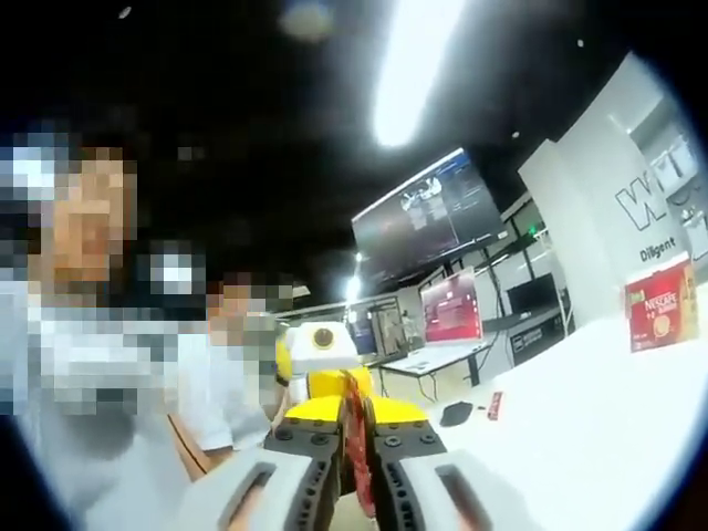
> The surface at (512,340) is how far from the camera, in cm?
185.4
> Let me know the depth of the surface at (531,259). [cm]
300.2
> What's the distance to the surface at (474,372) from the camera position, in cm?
76.6
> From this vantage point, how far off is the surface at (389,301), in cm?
616.3
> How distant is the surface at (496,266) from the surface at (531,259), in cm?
96.0
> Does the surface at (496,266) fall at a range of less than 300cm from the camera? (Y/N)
N.
